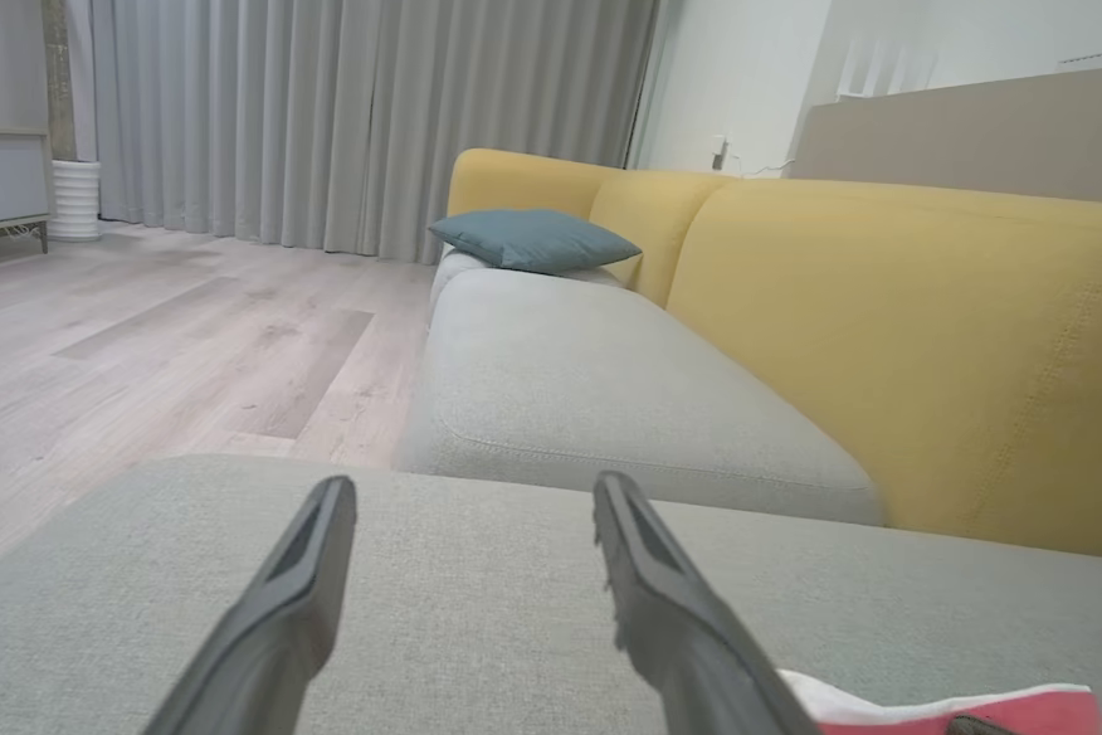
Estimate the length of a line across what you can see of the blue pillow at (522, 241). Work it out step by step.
Real size ~ 54.2 cm
Opposite edges: (444, 241), (627, 241)
Size in the image = 627 - 444 = 183 px
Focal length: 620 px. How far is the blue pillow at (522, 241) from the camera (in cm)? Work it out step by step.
Distance from the camera = focal length * real size / size in the image = 620 * 54.2 / 183 = 183.6 cm
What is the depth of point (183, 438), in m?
1.274
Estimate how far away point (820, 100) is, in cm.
165.3
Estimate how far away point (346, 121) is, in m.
3.424
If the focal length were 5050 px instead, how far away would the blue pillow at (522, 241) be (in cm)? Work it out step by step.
Distance from the camera = focal length * real size / size in the image = 5050 * 54.2 / 183 = 1495.7 cm
